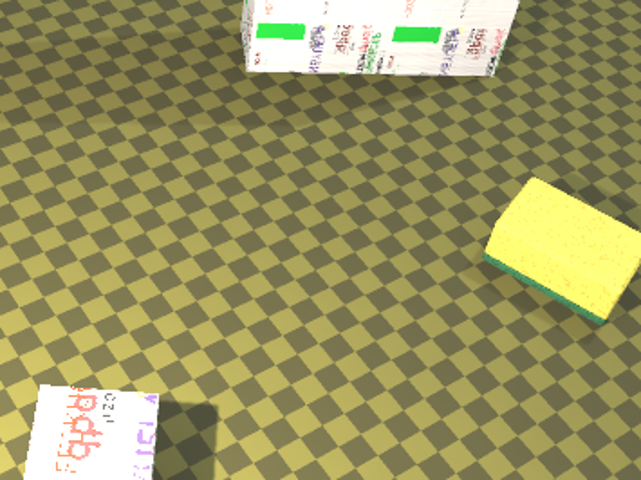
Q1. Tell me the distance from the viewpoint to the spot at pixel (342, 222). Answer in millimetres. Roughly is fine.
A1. 774 millimeters

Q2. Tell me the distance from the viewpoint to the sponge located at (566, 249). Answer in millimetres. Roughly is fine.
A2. 736 millimeters

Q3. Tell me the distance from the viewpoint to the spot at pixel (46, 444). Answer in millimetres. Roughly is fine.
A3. 550 millimeters

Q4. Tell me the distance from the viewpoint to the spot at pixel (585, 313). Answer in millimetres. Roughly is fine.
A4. 747 millimeters

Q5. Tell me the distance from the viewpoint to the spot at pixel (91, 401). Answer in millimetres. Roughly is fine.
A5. 570 millimeters

